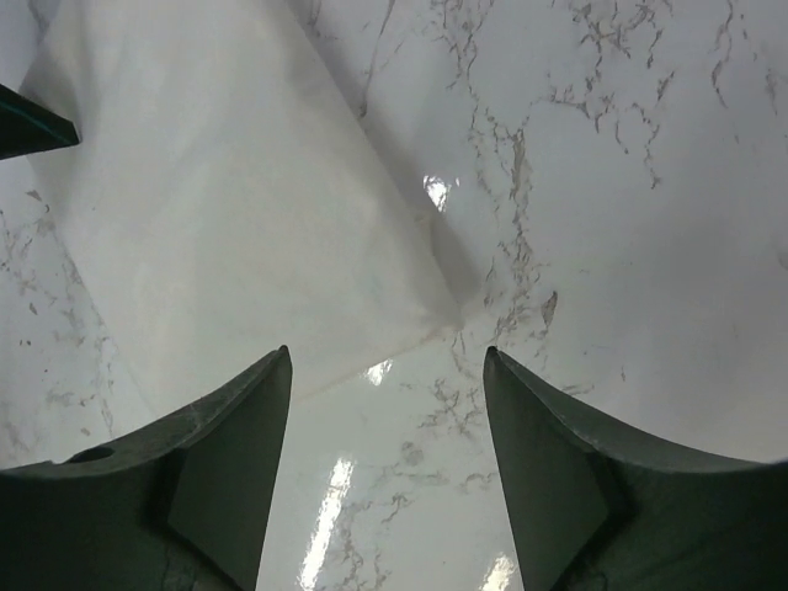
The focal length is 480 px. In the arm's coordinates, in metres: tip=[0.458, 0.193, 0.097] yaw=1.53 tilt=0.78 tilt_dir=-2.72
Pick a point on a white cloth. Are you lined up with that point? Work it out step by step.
White cloth: pixel (237, 224)
Spot straight below the gripper: (458, 312)
Offset right in the image ≈ -0.107 m
Offset up in the image ≈ 0.041 m
Image right, in the arm's axes = (cos(yaw), sin(yaw)) = (cos(1.53), sin(1.53)) = (0.041, 0.999)
Image up, in the arm's axes = (-sin(yaw), cos(yaw)) = (-0.999, 0.041)
Move = offset right * image right + offset up * image up = -0.107 * (0.041, 0.999) + 0.041 * (-0.999, 0.041) = (-0.045, -0.105) m
New position = tip + move = (0.458, 0.193) + (-0.045, -0.105) = (0.413, 0.088) m
Distance to move = sqrt((-0.045)^2 + (-0.105)^2) = 0.114 m
Lined up (within 0.02 m)? 0.114 >= 0.02, so no
